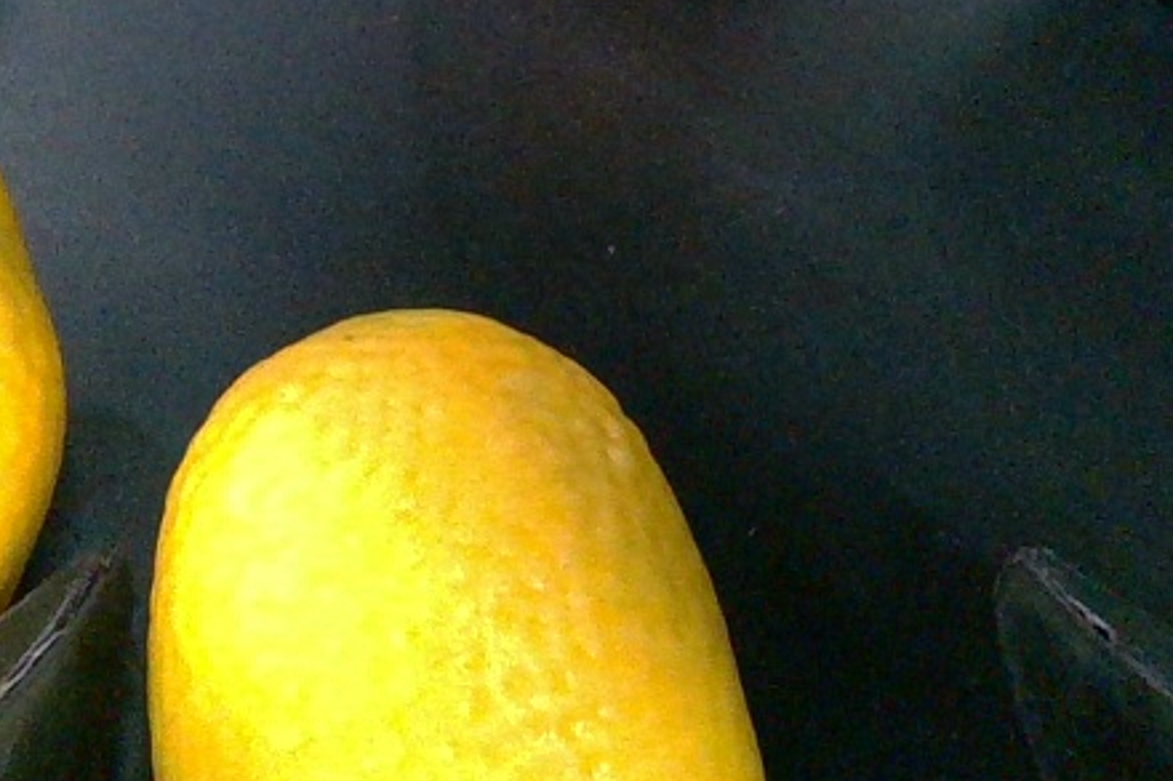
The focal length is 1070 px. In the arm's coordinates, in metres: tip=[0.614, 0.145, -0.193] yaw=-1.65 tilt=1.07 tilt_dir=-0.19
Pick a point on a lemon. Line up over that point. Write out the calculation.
Lemon: at (457, 654)
Spot straight below the gripper: (551, 587)
Gap right in the picture ≈ -0.013 m
Gap up in the picture ≈ -0.012 m
Picture right, in the arm's axes = (cos(yaw), sin(yaw)) = (cos(-1.65), sin(-1.65)) = (-0.079, -0.997)
Picture up, in the arm's axes = (-sin(yaw), cos(yaw)) = (0.997, -0.079)
Move = gap right × picture right + gap up × picture up = -0.013 × (-0.079, -0.997) + (-0.012) × (0.997, -0.079) = (-0.011, 0.014) m
New position = tip + move = (0.614, 0.145) + (-0.011, 0.014) = (0.603, 0.159) m
Length of the move = √((-0.011)² + 0.014²) = 0.018 m
Lined up already (within 0.02 m)? 0.018 < 0.02, so yes
